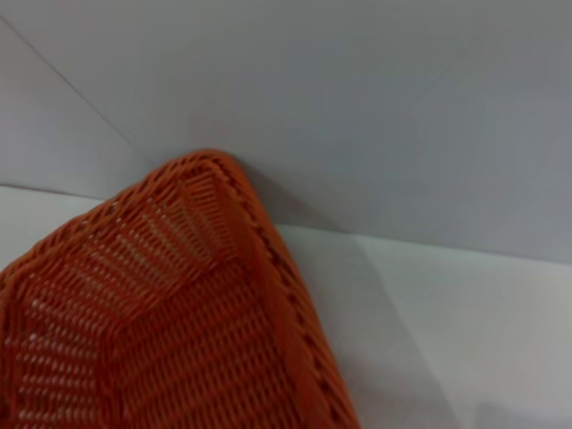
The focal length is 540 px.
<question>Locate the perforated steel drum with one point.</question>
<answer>I'd need a view that shows the perforated steel drum, and this one doesn't.</answer>
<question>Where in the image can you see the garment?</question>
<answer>This photo doesn't show any garment.</answer>
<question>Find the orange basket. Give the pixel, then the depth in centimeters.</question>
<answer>(180, 313), 45.3 centimeters</answer>
